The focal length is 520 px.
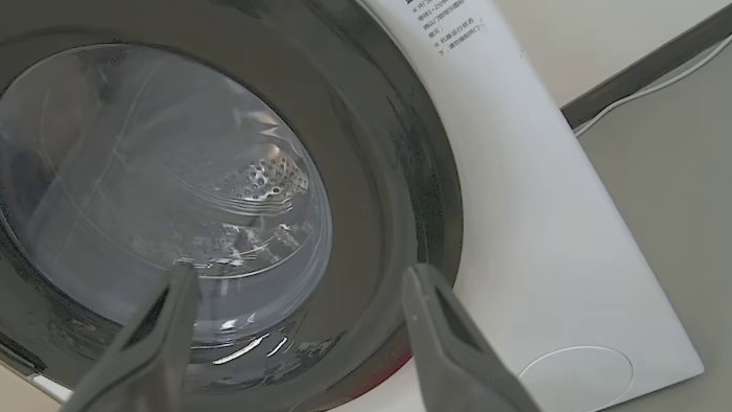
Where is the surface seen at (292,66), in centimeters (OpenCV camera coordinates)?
(-4.4, -8.3, 29.9)

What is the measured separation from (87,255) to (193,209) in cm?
12.5

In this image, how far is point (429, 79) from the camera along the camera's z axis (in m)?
0.341

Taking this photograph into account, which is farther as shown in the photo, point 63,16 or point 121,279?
point 121,279

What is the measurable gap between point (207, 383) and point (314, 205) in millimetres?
231

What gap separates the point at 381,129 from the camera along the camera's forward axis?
0.320 m

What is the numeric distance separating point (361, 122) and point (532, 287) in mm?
226

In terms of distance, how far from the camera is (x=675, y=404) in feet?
1.784

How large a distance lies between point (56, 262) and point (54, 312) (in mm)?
50

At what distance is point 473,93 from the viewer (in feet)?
1.143

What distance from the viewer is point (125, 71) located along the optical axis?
360 mm

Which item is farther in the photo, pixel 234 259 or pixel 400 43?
pixel 234 259

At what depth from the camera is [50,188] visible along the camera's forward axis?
0.424m

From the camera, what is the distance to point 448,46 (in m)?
0.331

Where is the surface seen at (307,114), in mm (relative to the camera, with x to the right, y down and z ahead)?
(-38, -58, 321)

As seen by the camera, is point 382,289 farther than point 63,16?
Yes

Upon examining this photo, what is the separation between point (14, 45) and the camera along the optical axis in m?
0.301

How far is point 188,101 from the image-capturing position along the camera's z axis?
386mm

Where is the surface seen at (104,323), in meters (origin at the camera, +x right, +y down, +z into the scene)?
(-0.263, 0.120, 0.484)

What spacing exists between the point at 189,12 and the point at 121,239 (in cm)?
27.5

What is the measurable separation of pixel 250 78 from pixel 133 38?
0.253 ft
